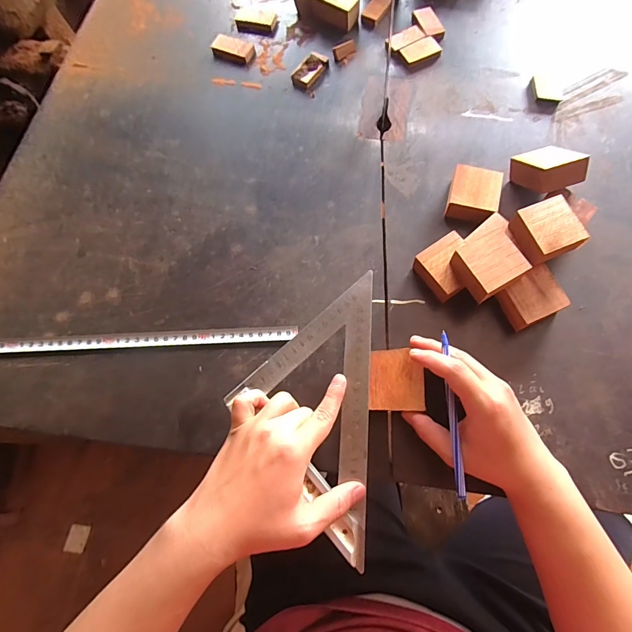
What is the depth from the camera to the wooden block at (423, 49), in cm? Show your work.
Opposite edges: (402, 60), (438, 43)
Actual size parallel to the image plane ≈ 5.6 cm
Size in the image = sqrt((438 - 402)^2 + (60 - 43)^2) = 40 px
Focal length ≈ 360 px
Depth = focal length * actual size / size in the image = 360 * 5.6 / 40 = 50.4 cm
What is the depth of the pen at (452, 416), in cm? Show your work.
Opposite edges: (443, 331), (461, 501)
Actual size parallel to the image plane ≈ 15.1 cm
Size in the image = sqrt((461 - 443)^2 + (501 - 331)^2) = 171 px
Depth = focal length * actual size / size in the image = 360 * 15.1 / 171 = 31.8 cm
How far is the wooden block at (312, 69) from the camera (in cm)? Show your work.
Opposite edges: (321, 54), (296, 88)
Actual size parallel to the image plane ≈ 5.9 cm
Size in the image = sqrt((321 - 296)^2 + (88 - 54)^2) = 42 px
Depth = focal length * actual size / size in the image = 360 * 5.9 / 42 = 50.6 cm
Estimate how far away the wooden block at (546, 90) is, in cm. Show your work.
Opposite edges: (532, 89), (562, 89)
Actual size parallel to the image plane ≈ 4.1 cm
Size in the image = 562 - 532 = 30 px
Depth = focal length * actual size / size in the image = 360 * 4.1 / 30 = 49.2 cm
